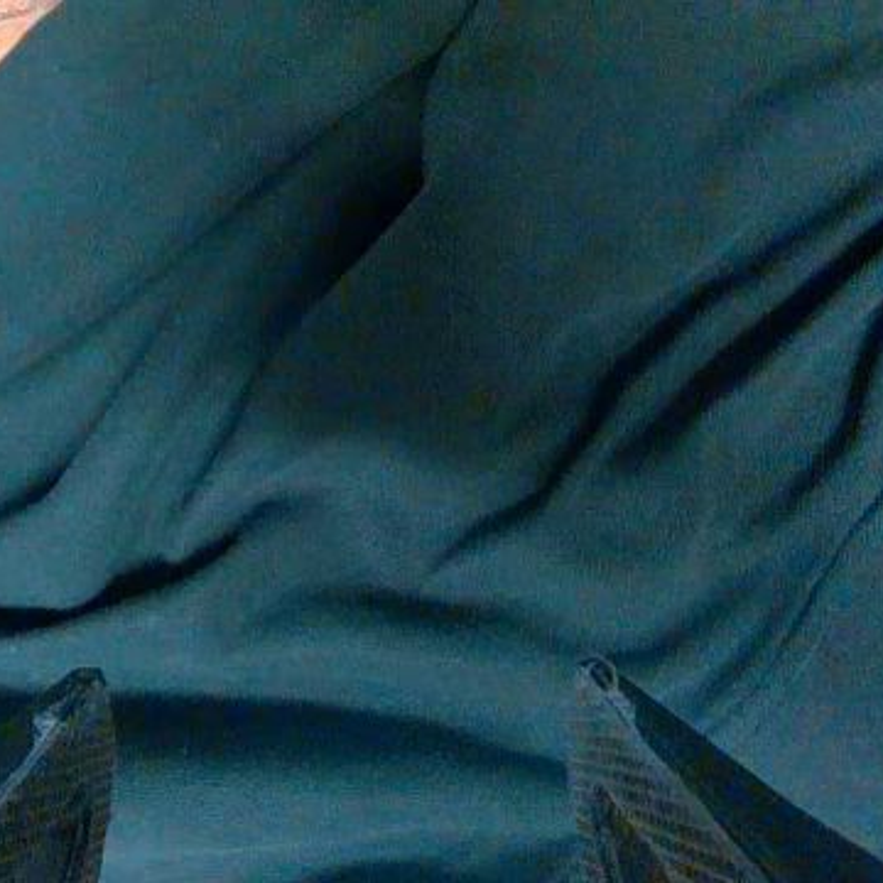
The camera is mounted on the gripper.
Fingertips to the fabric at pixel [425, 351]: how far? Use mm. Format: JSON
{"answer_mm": 137}
